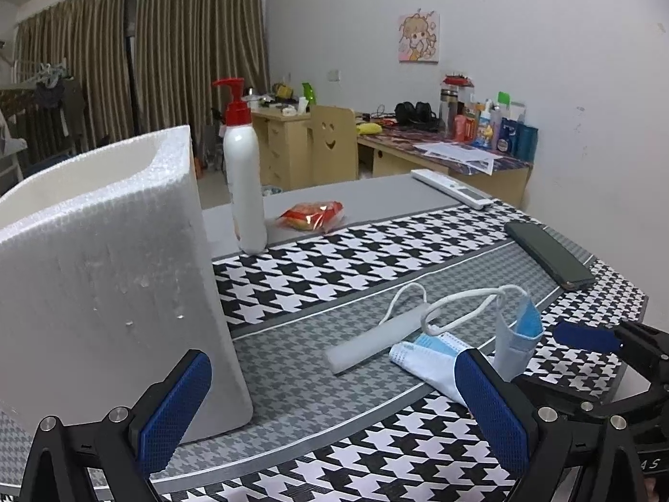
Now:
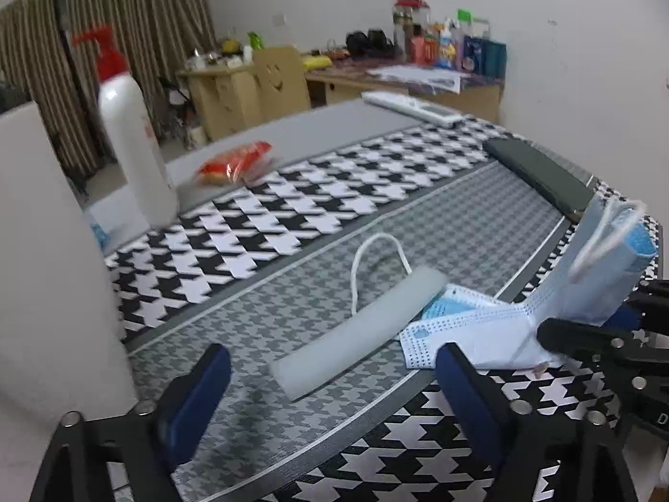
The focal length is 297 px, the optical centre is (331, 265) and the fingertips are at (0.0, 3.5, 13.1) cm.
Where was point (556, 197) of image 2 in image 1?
[554, 272]
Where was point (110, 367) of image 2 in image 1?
[223, 345]
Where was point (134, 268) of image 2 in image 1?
[229, 279]
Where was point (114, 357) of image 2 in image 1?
[226, 338]
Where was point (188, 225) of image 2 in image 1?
[276, 256]
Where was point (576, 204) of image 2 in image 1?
[569, 277]
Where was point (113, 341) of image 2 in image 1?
[224, 327]
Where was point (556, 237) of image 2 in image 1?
[549, 300]
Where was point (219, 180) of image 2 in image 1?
[301, 226]
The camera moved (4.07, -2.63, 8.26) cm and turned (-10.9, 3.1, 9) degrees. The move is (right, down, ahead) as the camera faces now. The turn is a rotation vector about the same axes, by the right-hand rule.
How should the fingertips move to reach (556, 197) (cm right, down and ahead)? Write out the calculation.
Match in image 1: (554, 272)
Lens distortion: too large to triangulate
Depth by eye ≈ 21.9 cm
Right of the camera ≈ 21.6 cm
Down from the camera ≈ -6.5 cm
From the fingertips = (right, down, depth) − fingertips = (21.6, -6.5, 21.9) − (0.0, 3.5, 13.1) = (21.6, -10.0, 8.8) cm
Between the fingers? no
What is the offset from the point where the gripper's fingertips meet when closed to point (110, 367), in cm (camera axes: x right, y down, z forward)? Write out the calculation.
Match in image 1: (223, 345)
Lens distortion: too large to triangulate
Depth by eye ≈ 11.8 cm
Right of the camera ≈ -11.8 cm
Down from the camera ≈ 5.4 cm
From the fingertips = (right, down, depth) − fingertips = (-11.8, 5.4, 11.8) − (0.0, 3.5, 13.1) = (-11.8, 1.9, -1.3) cm
Between the fingers? no
